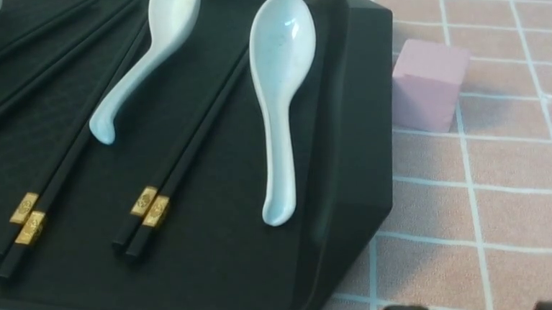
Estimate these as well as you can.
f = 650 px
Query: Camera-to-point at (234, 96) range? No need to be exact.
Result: 404 millimeters
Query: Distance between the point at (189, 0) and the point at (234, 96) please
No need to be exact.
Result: 77 millimeters
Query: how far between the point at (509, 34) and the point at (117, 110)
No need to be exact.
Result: 281 millimeters
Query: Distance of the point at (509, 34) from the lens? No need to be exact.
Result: 480 millimeters
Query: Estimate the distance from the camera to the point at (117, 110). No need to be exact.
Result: 372 millimeters
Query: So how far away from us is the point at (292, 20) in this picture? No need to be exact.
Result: 416 millimeters
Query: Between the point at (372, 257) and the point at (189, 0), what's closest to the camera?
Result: the point at (372, 257)
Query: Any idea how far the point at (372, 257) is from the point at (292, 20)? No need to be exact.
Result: 170 millimeters
